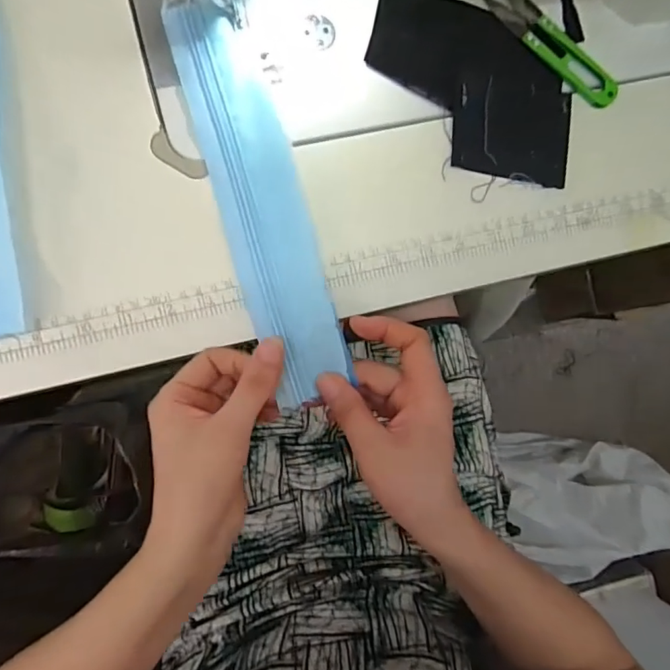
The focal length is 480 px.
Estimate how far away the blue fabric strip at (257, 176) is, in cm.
31.7
